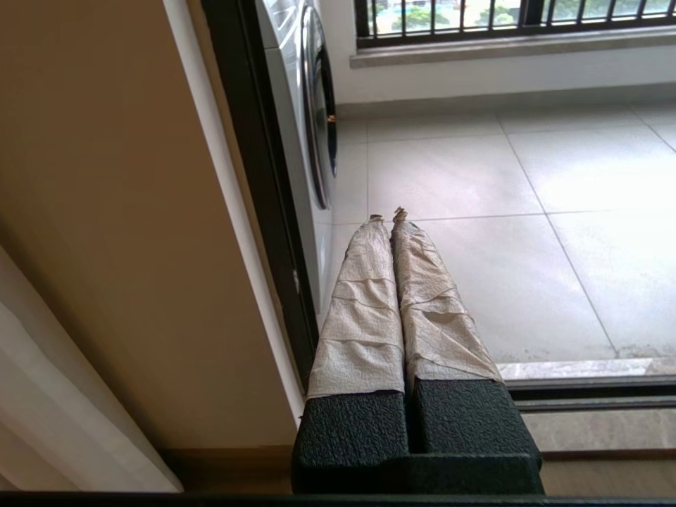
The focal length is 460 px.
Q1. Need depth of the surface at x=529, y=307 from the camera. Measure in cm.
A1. ~130.2 centimetres

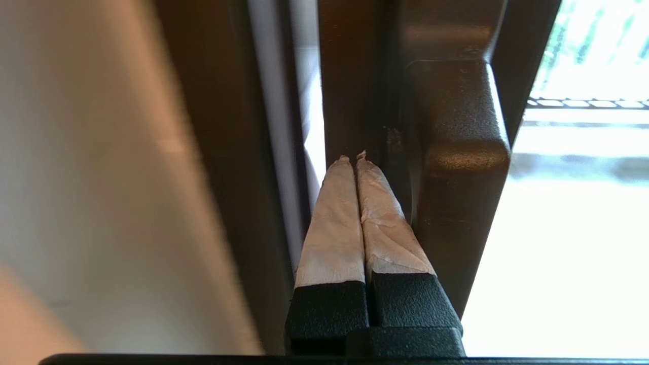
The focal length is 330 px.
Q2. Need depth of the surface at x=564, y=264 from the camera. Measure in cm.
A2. ~136.1 centimetres

